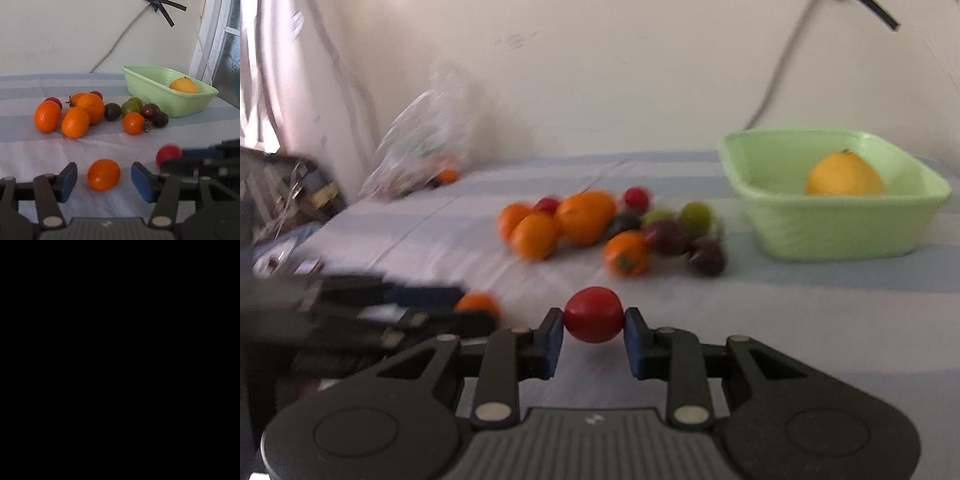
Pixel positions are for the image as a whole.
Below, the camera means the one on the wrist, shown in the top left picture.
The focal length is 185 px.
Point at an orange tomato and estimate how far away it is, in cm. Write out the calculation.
Position in the image: (104, 174)
Edge pixels: (86, 175), (120, 175)
Size in the image = 120 - 86 = 34 px
Physical size ≈ 2.9 cm
Distance from the camera = focal length · physical size / size in the image = 185 · 2.9 / 34 = 15.8 cm
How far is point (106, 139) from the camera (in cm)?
23.0
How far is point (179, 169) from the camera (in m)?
0.154
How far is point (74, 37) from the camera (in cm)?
44.5
